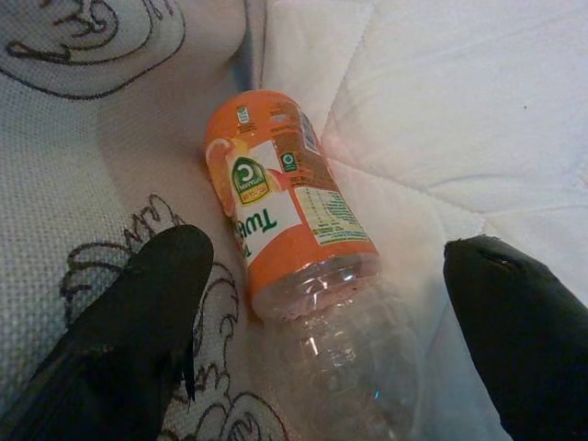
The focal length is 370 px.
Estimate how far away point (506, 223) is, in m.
0.140
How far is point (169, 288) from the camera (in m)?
0.074
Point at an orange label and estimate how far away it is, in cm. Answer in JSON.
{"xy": [285, 220], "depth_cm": 12.8}
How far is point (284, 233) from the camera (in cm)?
12.6
